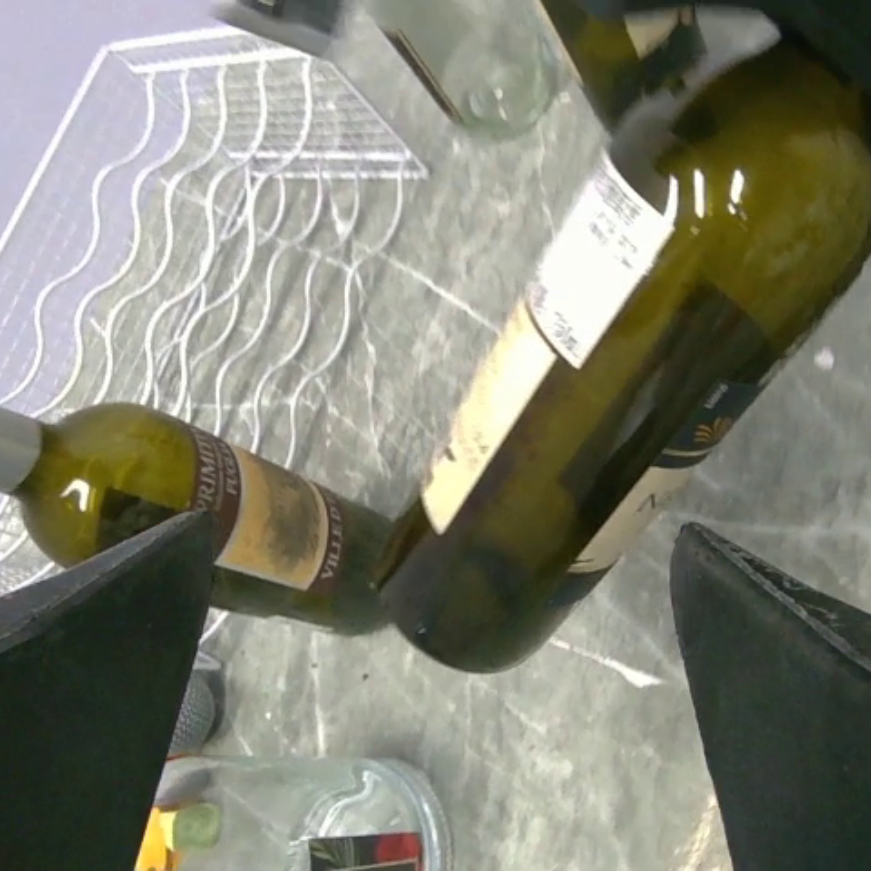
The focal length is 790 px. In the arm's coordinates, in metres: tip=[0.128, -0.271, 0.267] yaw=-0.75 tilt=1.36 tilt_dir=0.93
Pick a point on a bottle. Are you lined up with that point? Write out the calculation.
Bottle: at (632, 363)
Spot straight below the gripper: (715, 698)
Error right in the picture: about 0.027 m (measured parallel to the ground, though from here the point appears left of the landing spot)
Error up in the picture: about 0.056 m
Picture right, in the arm's axes = (cos(yaw), sin(yaw)) = (cos(-0.75), sin(-0.75)) = (0.732, -0.682)
Picture up, in the arm's axes = (-sin(yaw), cos(yaw)) = (0.682, 0.732)
Move = error right * picture right + error up * picture up = 0.027 * (0.732, -0.682) + 0.056 * (0.682, 0.732) = (0.058, 0.023) m
Target = tip + move = (0.128, -0.271) + (0.058, 0.023) = (0.186, -0.248) m
Distance to move = sqrt(0.058^2 + 0.023^2) = 0.062 m
Lined up (within 0.02 m)? 0.062 >= 0.02, so no
